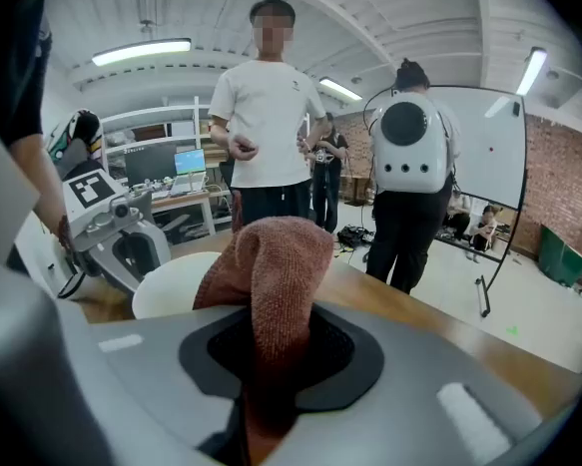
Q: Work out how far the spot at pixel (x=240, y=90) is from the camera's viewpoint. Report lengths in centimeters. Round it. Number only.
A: 44
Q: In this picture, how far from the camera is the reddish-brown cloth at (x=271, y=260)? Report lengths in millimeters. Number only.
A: 79
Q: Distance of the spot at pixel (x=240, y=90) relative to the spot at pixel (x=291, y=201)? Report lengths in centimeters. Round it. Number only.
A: 53
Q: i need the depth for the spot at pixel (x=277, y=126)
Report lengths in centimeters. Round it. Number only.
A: 52
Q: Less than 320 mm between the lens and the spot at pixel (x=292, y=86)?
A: nope
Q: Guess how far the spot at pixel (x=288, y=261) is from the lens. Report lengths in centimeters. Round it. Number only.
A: 8
